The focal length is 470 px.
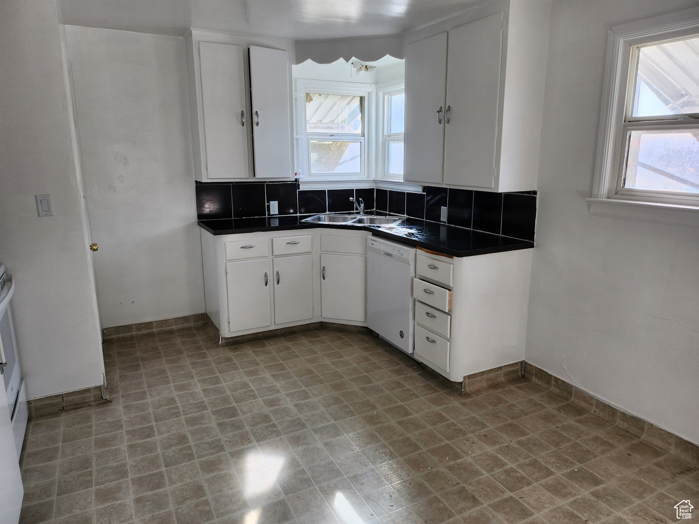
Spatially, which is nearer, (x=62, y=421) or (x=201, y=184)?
(x=62, y=421)

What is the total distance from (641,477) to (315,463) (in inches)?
58.9

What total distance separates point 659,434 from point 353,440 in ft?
5.03

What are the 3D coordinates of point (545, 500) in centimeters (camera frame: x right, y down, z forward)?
(83, 101, 200)

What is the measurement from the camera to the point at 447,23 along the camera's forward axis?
10.1 ft

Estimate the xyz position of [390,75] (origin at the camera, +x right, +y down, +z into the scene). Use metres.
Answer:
(0.37, -1.67, 4.21)

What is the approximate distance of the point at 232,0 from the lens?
2.78 m

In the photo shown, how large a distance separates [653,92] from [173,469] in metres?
2.92

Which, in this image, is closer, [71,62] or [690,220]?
[690,220]

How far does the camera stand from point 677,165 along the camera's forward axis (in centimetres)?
223

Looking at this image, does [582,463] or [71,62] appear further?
[71,62]

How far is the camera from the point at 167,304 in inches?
156

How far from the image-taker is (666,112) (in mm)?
2234

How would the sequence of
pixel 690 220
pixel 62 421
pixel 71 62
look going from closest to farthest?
pixel 690 220 < pixel 62 421 < pixel 71 62

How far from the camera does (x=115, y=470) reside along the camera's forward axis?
2221 millimetres

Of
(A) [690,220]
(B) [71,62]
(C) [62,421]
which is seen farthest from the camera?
(B) [71,62]

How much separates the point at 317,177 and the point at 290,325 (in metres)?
1.42

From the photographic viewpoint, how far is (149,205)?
3736 millimetres

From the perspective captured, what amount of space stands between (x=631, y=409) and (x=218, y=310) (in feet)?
9.14

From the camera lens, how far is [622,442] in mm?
2408

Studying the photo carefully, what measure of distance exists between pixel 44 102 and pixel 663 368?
134 inches

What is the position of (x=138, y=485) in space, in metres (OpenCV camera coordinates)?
(-0.95, 1.00, 2.12)

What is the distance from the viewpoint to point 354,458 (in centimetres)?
229
